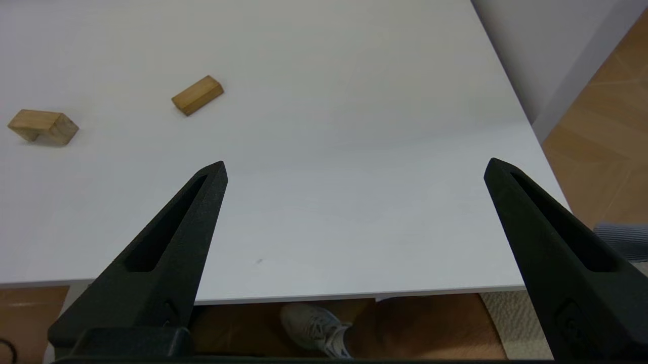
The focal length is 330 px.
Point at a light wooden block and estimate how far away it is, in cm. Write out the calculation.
Location: (203, 91)
Edges: (178, 108), (218, 82)
Size in the image = √((218 - 178)² + (108 - 82)²) = 48 px
True size ≈ 5.8 cm
Depth = focal length × true size / size in the image = 330 × 5.8 / 48 = 39.9 cm
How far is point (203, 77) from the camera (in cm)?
43.8
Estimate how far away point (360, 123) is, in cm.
37.4
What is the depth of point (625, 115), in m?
1.346
